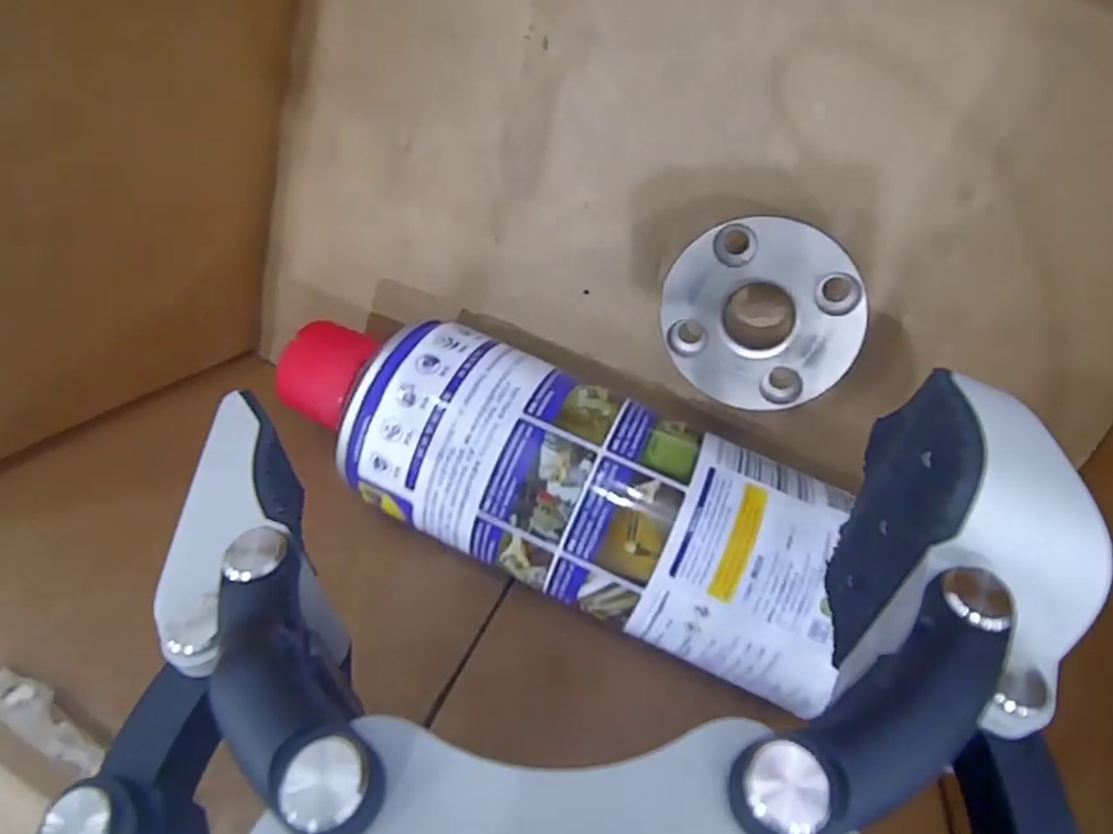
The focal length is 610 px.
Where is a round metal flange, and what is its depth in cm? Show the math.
Pixel: (765, 313)
Endpoints: (661, 312), (867, 312)
Span in pixels = 867 - 661 = 206 px
Real span ≈ 5.5 cm
Depth = focal length * real span / span in pixels = 610 * 5.5 / 206 = 16.3 cm
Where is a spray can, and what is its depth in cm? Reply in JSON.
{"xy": [582, 492], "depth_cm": 16.1}
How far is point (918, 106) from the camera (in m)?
0.159
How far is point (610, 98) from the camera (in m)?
0.181
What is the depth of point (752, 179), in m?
0.177
